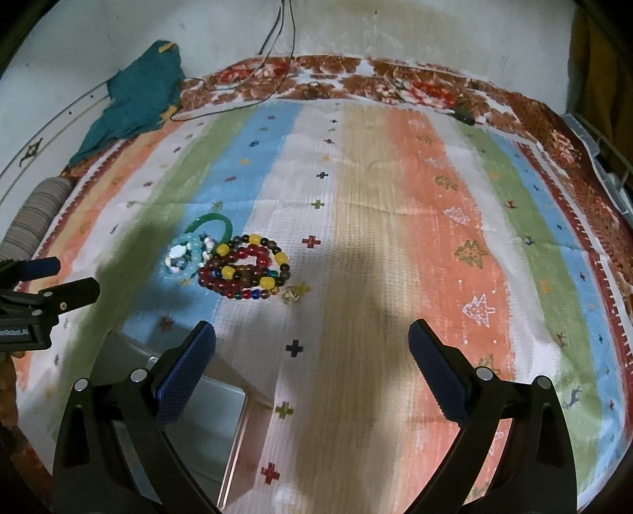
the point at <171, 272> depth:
0.256 m
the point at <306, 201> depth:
0.303 m
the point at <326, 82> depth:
0.594 m
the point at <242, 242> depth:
0.268 m
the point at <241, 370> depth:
0.193 m
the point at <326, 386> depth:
0.180 m
